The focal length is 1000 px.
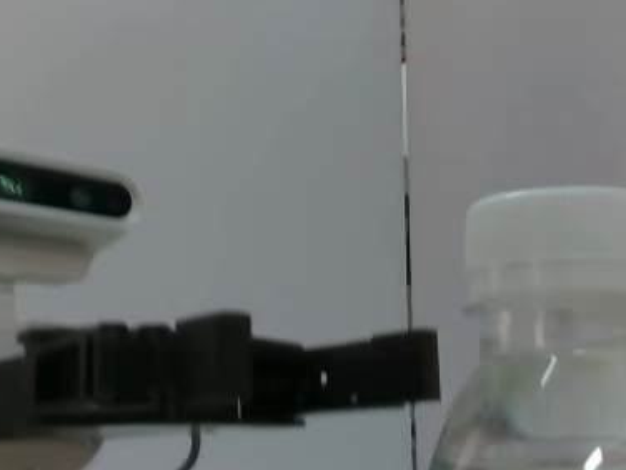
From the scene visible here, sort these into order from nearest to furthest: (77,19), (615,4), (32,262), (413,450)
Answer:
(32,262)
(615,4)
(77,19)
(413,450)

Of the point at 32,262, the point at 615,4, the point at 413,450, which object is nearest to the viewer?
the point at 32,262

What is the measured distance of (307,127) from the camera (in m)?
0.873

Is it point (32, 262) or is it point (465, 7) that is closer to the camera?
point (32, 262)

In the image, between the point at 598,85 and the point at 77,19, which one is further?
the point at 77,19

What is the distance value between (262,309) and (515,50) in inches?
11.74

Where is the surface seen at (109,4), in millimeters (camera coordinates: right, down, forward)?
(-163, -184, 813)

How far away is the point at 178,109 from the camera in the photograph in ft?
2.737

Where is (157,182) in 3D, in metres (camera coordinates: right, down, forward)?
(-0.128, -0.043, 0.829)

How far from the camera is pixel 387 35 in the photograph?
90.0 centimetres

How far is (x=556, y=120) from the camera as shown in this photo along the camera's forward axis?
2.384 feet

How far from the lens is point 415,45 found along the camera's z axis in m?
0.889

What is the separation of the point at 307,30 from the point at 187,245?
21.2 cm

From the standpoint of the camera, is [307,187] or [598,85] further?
[307,187]

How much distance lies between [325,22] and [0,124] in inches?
11.28

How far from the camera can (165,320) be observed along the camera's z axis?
83.6 centimetres

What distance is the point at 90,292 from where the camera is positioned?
815 millimetres

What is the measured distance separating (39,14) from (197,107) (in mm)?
142

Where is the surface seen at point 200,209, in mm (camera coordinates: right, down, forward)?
(-94, -22, 842)

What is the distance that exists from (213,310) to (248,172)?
0.397 feet

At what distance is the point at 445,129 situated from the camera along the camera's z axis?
0.854m

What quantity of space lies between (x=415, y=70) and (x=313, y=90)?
92 millimetres

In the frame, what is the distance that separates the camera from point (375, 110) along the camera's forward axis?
0.896 m
